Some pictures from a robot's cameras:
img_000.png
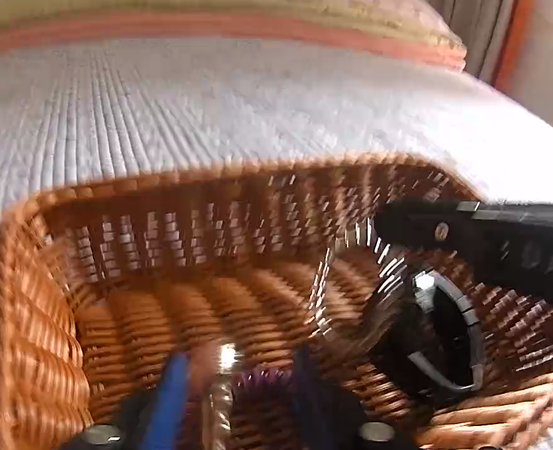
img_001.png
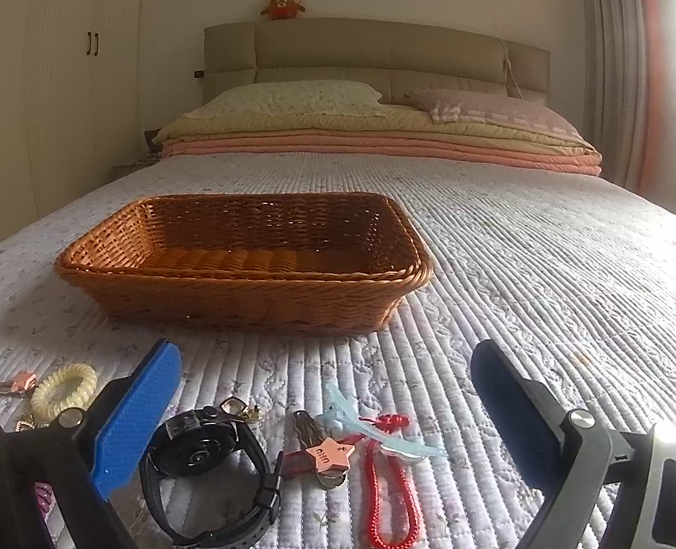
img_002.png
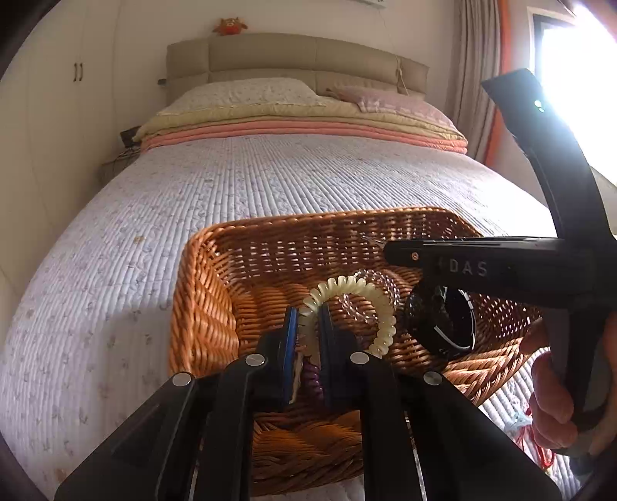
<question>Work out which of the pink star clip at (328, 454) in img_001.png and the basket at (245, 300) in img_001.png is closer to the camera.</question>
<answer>The pink star clip.</answer>
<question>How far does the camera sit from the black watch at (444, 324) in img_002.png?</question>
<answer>14.3 centimetres.</answer>
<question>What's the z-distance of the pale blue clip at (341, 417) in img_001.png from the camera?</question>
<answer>18.8 centimetres.</answer>
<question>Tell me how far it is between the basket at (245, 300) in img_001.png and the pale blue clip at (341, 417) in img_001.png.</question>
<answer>9.6 centimetres.</answer>
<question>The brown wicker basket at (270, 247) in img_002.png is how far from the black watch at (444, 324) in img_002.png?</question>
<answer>15.2 centimetres.</answer>
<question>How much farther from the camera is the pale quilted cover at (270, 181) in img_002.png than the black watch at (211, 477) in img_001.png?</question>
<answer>28.9 centimetres.</answer>
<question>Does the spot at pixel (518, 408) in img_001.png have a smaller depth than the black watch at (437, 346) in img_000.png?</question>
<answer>Yep.</answer>
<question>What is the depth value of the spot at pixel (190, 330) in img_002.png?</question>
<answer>11.1 centimetres.</answer>
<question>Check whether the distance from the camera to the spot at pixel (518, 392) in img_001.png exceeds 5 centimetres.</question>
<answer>Yep.</answer>
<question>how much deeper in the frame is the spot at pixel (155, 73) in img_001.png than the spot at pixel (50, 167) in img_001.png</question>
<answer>53.8 centimetres.</answer>
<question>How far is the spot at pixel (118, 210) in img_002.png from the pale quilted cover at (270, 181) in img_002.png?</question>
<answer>30.6 centimetres.</answer>
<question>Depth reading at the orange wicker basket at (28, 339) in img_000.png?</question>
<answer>11.6 centimetres.</answer>
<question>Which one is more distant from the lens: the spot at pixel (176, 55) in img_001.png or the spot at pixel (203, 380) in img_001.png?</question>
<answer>The spot at pixel (176, 55) in img_001.png.</answer>
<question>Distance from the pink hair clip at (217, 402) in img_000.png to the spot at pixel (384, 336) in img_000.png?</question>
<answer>7.7 centimetres.</answer>
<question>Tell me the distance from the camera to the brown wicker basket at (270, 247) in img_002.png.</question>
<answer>20.3 centimetres.</answer>
